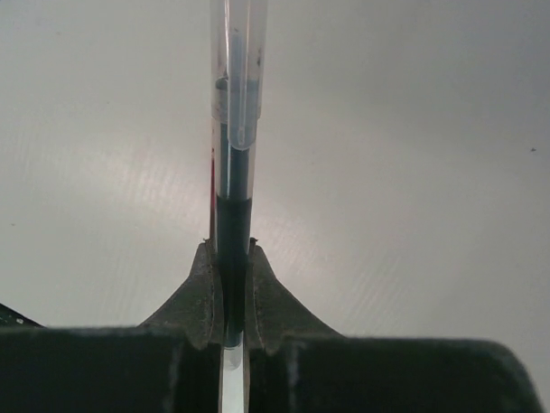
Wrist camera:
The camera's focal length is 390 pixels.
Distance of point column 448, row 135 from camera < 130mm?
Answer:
No
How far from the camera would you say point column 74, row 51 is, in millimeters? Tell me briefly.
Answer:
Seen from the camera, point column 74, row 51 lies at a depth of 228mm.
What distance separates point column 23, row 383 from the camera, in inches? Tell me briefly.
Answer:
Looking through the camera, point column 23, row 383 is about 1in away.
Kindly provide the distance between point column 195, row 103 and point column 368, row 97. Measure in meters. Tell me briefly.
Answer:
Point column 195, row 103 and point column 368, row 97 sit about 0.10m from each other.
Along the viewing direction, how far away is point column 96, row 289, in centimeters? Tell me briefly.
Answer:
Point column 96, row 289 is at a depth of 29cm.
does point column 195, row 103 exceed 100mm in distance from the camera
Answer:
Yes
